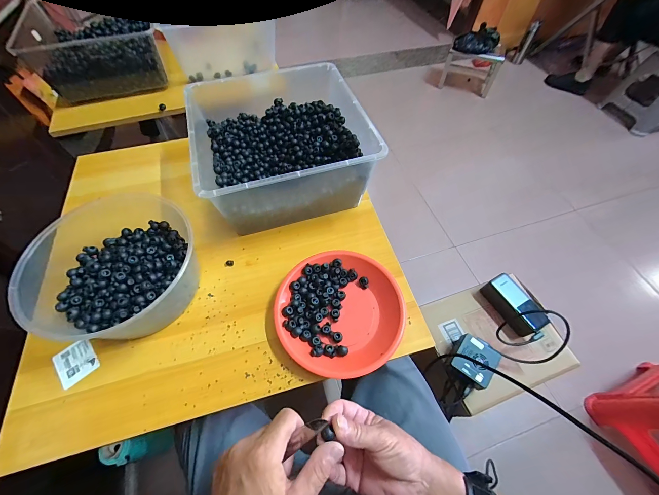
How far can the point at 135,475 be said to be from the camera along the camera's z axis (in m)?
0.739

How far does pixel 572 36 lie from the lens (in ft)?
4.563

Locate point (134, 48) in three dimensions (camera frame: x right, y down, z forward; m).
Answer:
(-0.461, -0.469, 0.670)

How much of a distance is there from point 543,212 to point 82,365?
5.402ft

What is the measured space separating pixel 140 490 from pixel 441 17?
94.02 inches

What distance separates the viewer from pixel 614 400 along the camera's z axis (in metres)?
0.715

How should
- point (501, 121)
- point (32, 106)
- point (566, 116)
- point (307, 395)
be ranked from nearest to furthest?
1. point (307, 395)
2. point (32, 106)
3. point (566, 116)
4. point (501, 121)

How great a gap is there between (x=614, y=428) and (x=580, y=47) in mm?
1664

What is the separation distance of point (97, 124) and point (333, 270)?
684mm

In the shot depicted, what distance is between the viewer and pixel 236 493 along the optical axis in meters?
0.247

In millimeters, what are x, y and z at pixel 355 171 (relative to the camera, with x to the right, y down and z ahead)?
(44, -129, 477)

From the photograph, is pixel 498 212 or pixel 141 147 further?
pixel 498 212

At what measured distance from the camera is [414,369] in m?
0.532

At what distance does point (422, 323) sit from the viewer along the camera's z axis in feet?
1.456

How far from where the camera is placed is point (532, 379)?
1.873 ft

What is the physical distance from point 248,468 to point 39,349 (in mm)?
399

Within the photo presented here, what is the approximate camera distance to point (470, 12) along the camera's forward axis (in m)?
1.517

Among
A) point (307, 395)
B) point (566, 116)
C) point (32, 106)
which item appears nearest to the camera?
point (307, 395)

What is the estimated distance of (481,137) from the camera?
157.8cm

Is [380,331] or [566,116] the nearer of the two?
[380,331]

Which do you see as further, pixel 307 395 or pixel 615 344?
pixel 615 344

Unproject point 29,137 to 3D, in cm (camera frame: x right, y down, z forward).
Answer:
(-66.2, -24.2, 62.6)

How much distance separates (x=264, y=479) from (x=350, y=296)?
0.262 meters
